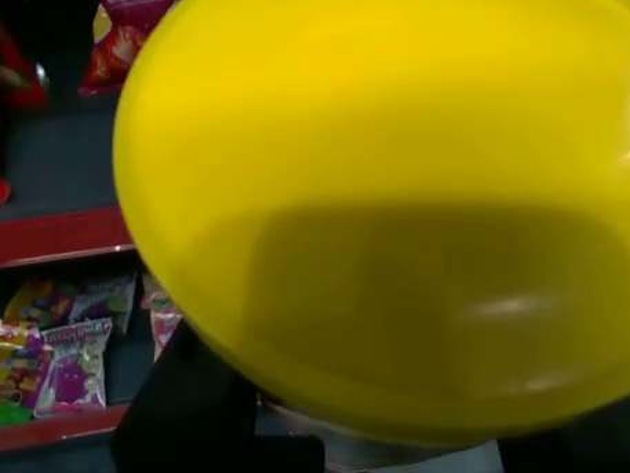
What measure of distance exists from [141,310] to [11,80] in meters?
0.413

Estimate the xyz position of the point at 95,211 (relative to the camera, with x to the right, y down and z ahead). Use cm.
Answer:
(-17.4, -2.0, 36.7)

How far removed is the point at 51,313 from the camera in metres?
0.769

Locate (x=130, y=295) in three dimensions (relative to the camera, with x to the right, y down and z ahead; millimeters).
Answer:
(-317, 103, 789)

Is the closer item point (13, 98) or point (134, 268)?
point (13, 98)

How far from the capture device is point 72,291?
2.639ft

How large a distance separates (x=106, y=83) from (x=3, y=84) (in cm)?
9.9

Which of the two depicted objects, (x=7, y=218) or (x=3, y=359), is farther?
(x=3, y=359)

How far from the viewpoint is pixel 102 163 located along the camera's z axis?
16.14 inches

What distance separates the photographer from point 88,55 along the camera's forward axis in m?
0.533

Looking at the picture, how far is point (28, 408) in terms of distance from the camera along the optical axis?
670 mm

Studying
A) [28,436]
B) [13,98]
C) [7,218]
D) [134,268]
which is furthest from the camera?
[134,268]

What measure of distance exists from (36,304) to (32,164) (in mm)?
463

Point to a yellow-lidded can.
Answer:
(441, 208)

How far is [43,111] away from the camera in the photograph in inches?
18.90

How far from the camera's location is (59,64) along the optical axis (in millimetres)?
526

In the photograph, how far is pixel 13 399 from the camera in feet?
2.217

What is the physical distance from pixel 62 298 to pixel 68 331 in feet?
0.309
